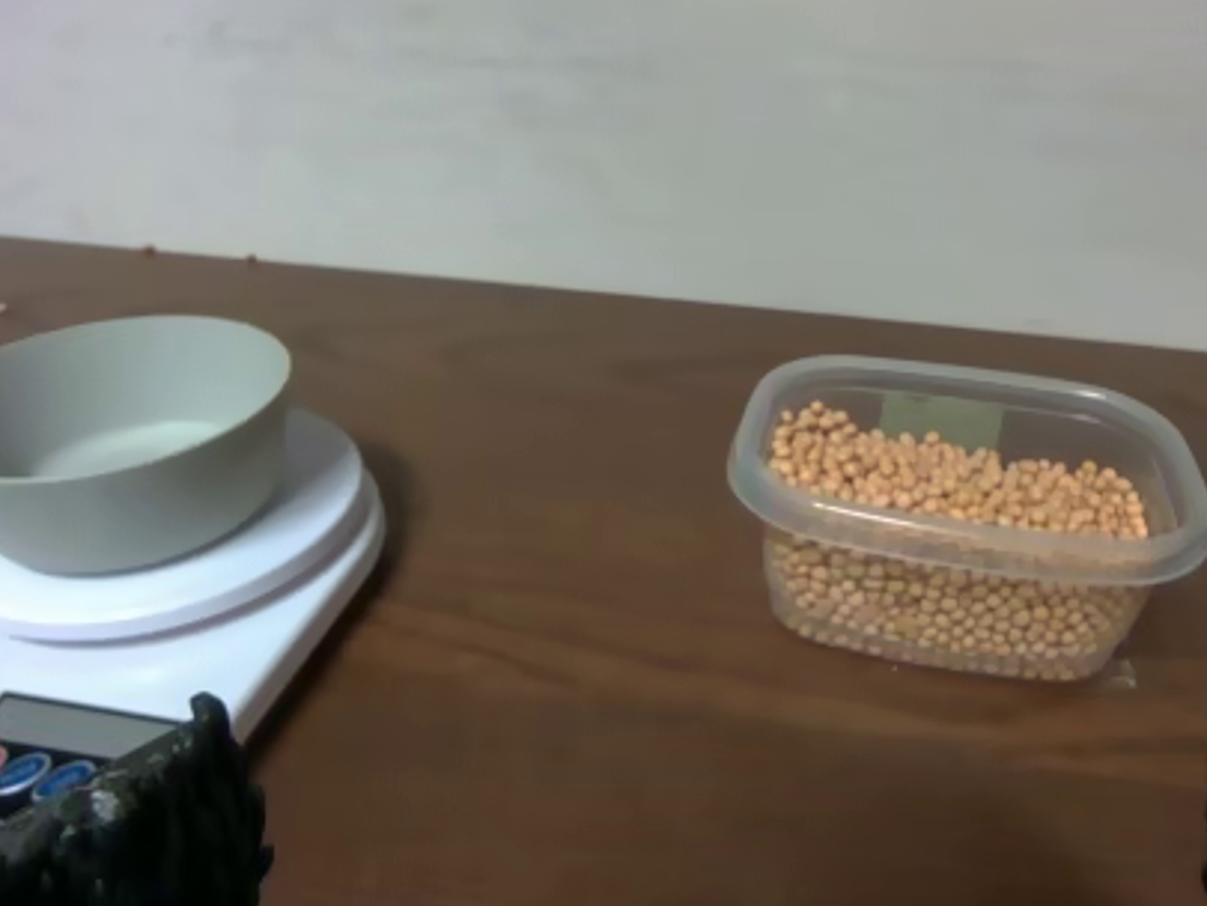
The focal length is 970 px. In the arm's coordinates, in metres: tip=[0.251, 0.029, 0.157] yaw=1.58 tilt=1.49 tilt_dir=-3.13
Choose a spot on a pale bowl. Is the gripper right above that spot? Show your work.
Pale bowl: pixel (99, 436)
Where the gripper would land: below the image
Error right in the image ≈ -0.239 m
Error up in the image ≈ 0.258 m
Image right, in the arm's axes = (cos(yaw), sin(yaw)) = (cos(1.58), sin(1.58)) = (-0.009, 1.000)
Image up, in the arm's axes = (-sin(yaw), cos(yaw)) = (-1.000, -0.009)
Move = error right × image right + error up × image up = -0.239 × (-0.009, 1.000) + 0.258 × (-1.000, -0.009) = (-0.256, -0.241) m
Target = tip + move = (0.251, 0.029) + (-0.256, -0.241) = (-0.005, -0.212) m
Length of the move = √((-0.256)² + (-0.241)²) = 0.352 m
Lined up (within 0.02 m)? 0.352 ≥ 0.02, so no
